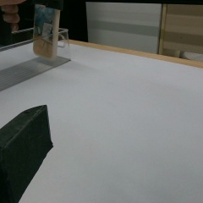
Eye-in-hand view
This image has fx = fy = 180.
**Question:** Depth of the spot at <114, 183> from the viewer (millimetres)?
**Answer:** approx. 174 millimetres

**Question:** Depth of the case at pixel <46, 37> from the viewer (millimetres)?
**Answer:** approx. 420 millimetres

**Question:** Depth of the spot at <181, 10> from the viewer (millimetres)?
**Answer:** approx. 1270 millimetres

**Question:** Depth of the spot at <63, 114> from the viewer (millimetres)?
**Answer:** approx. 277 millimetres

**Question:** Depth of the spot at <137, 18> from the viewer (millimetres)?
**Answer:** approx. 1469 millimetres

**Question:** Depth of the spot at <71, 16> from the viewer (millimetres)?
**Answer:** approx. 1513 millimetres

